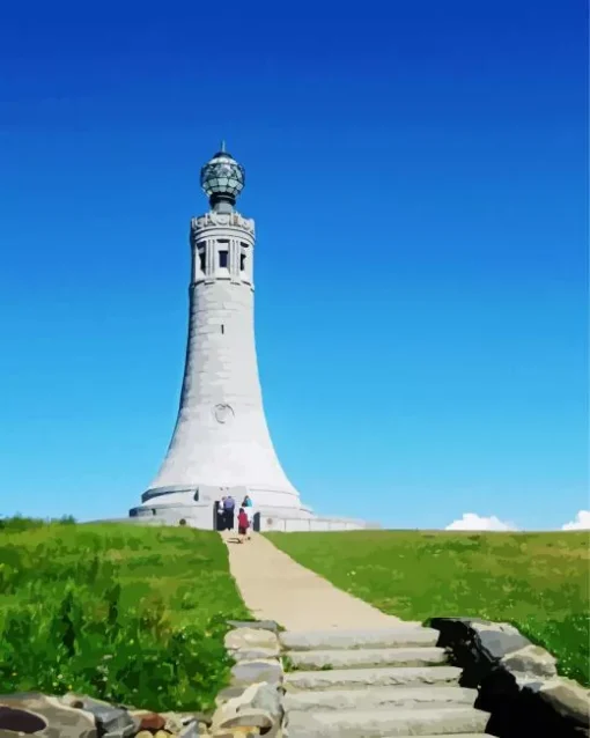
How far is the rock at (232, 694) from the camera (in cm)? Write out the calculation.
Opposite edges: (215, 702), (246, 687)
True span ~ 33.9 cm
Span in pixels = sqrt((246 - 215)**2 + (702 - 687)**2) = 34 px
Focal length ~ 910 px
Distance = focal length * true span / span in pixels = 910 * 33.9 / 34 = 907.3 cm
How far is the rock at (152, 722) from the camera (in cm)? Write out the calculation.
Opposite edges: (140, 721), (165, 721)
True span ~ 22.0 cm
Span in pixels = 165 - 140 = 25 px
Distance = focal length * true span / span in pixels = 910 * 22.0 / 25 = 800.8 cm
